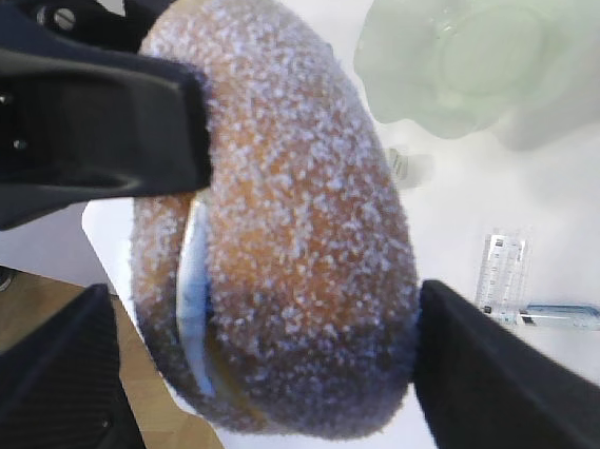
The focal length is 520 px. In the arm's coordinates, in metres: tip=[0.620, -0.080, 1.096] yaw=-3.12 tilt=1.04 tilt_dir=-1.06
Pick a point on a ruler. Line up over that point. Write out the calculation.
Ruler: at (500, 294)
Spot straight below the gripper: (549, 381)
Offset right in the picture ~ -0.020 m
Offset up in the picture ~ 0.062 m
Picture right, in the arm's axes = (cos(yaw), sin(yaw)) = (cos(-3.12), sin(-3.12)) = (-1.000, -0.022)
Picture up, in the arm's axes = (-sin(yaw), cos(yaw)) = (0.022, -1.000)
Move = offset right * picture right + offset up * picture up = -0.020 * (-1.000, -0.022) + 0.062 * (0.022, -1.000) = (0.021, -0.062) m
Goal = tip + move = (0.620, -0.080) + (0.021, -0.062) = (0.641, -0.142) m
Length of the move = sqrt(0.021**2 + (-0.062)**2) = 0.065 m
Lined up already (within 0.02 m)? 0.065 >= 0.02, so no
